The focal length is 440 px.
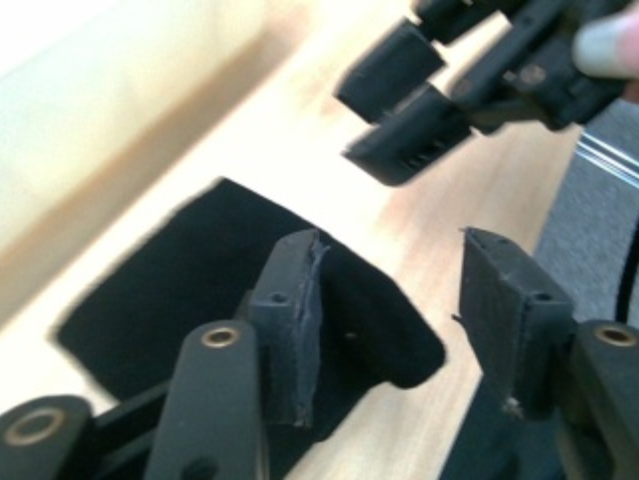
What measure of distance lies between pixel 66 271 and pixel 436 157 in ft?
0.516

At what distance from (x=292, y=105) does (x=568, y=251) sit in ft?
2.751

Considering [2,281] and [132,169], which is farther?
[132,169]

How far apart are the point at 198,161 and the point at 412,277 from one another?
0.389 feet

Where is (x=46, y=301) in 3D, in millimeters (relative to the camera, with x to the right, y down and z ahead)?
(-110, 25, 182)

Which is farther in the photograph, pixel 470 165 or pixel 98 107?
pixel 470 165

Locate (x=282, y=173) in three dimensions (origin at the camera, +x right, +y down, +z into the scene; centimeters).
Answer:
(-1.8, -3.4, 22.0)

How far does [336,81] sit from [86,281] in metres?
0.165

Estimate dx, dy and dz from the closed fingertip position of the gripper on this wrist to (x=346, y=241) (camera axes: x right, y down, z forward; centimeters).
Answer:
(-0.4, -0.7, 9.4)

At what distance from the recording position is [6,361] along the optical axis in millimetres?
171

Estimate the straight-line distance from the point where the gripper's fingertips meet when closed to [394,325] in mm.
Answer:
23

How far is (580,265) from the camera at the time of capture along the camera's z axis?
2.836ft

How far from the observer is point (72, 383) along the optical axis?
0.558ft

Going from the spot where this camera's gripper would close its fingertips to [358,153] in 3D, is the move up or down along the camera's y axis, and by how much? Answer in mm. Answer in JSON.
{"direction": "up", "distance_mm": 37}

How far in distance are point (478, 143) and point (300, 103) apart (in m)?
0.103

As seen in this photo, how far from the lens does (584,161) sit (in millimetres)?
980

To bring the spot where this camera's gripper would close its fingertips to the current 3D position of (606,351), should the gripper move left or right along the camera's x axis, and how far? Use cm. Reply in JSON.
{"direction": "right", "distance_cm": 2.4}

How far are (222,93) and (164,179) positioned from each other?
0.061 metres

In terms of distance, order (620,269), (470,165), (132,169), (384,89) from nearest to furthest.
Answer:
(384,89) < (132,169) < (470,165) < (620,269)

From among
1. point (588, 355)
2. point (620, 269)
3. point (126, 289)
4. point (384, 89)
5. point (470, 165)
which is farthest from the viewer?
point (620, 269)

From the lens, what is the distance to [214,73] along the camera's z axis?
243mm

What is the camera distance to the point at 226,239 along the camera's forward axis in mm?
147

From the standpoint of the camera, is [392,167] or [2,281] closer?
[392,167]

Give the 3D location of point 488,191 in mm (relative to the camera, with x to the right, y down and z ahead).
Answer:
(91, -26, 228)

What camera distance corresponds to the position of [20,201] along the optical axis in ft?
0.574

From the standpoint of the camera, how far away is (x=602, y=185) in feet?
3.137

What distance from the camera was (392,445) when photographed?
0.555 feet
